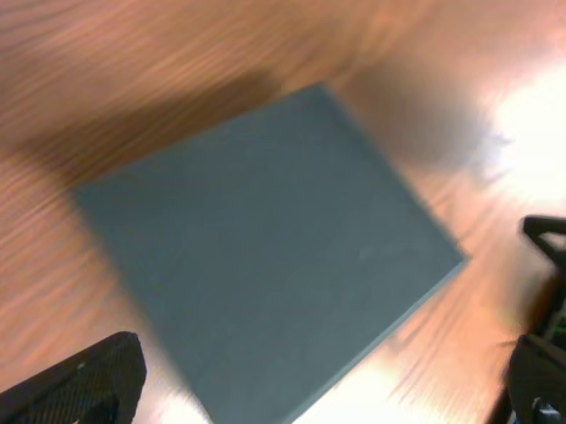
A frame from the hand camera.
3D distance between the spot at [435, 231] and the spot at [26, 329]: 299 mm.
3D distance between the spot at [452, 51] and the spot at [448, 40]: 16 mm.
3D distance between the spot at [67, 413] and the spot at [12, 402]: 11 mm.
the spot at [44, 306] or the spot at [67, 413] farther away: The spot at [44, 306].
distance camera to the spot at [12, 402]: 65 mm.
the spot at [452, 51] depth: 498 mm.
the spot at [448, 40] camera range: 499 mm.
